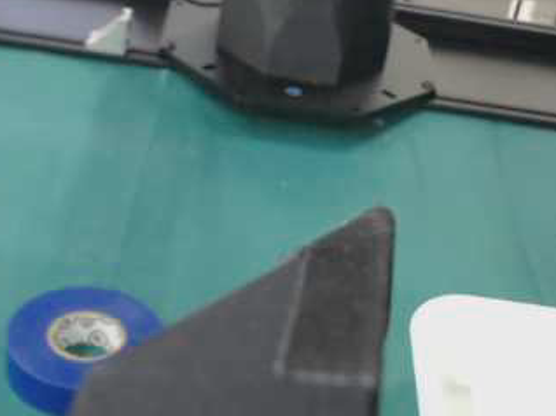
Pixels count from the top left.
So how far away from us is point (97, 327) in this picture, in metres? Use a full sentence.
Point (97, 327) appears at a camera distance of 0.554 metres.

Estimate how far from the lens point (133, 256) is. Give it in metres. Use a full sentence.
The estimated depth of point (133, 256) from the camera is 0.637 metres.

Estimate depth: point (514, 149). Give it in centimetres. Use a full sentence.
Point (514, 149) has a depth from the camera of 82.8 centimetres.

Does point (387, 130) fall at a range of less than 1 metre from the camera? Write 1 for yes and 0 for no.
1

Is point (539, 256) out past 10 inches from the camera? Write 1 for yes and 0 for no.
1

